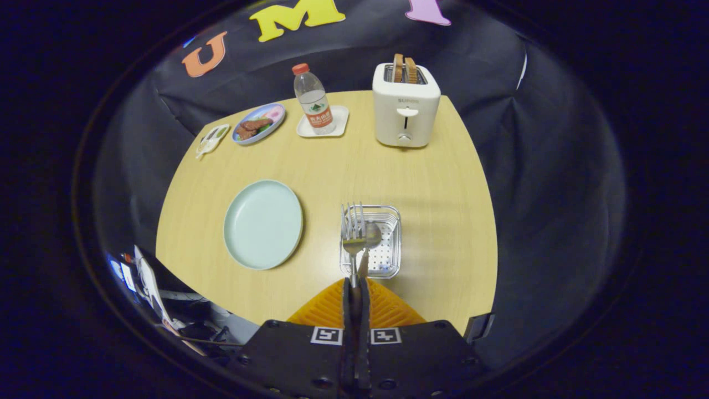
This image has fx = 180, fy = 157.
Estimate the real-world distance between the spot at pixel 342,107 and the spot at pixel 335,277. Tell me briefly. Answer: roughly 530 millimeters
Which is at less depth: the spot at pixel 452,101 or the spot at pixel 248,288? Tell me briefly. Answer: The spot at pixel 248,288, by the look of it.
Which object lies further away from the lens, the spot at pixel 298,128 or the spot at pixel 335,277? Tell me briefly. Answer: Looks like the spot at pixel 298,128.
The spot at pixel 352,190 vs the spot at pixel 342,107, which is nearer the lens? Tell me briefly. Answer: The spot at pixel 352,190, I think.
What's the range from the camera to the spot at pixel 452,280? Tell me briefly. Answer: 267 millimeters.
